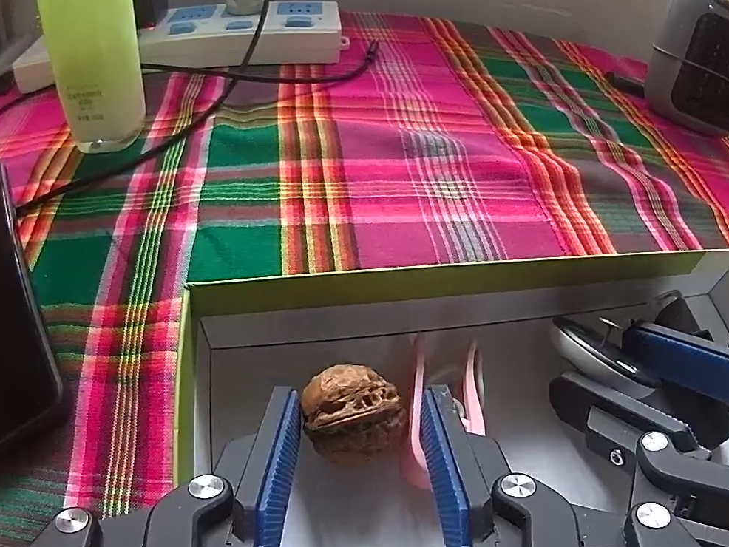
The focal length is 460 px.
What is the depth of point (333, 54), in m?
0.285
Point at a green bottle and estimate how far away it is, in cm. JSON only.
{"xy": [90, 26], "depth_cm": 16.2}
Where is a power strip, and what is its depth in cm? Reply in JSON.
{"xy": [227, 33], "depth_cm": 26.3}
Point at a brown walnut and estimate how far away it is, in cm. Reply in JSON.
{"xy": [353, 421], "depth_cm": 11.4}
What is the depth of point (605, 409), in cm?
12.8
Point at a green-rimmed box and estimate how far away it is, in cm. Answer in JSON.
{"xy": [434, 273], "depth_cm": 13.7}
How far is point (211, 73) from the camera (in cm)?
24.3
